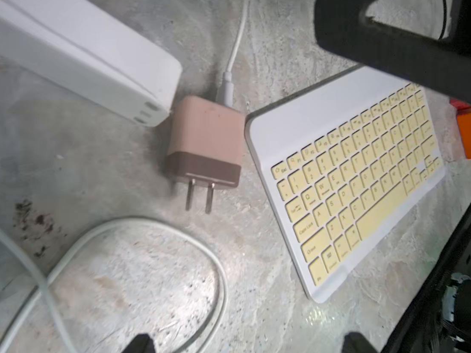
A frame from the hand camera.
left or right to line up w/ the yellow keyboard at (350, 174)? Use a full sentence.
Horizontally, the yellow keyboard at (350, 174) is offset from the gripper to the right.
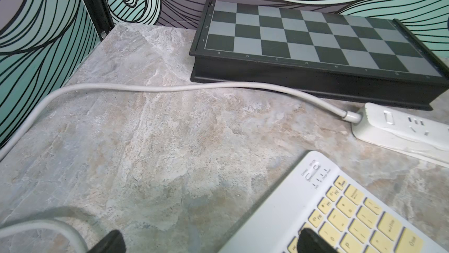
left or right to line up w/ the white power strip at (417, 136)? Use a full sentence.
Horizontally, the white power strip at (417, 136) is offset from the gripper to the right.
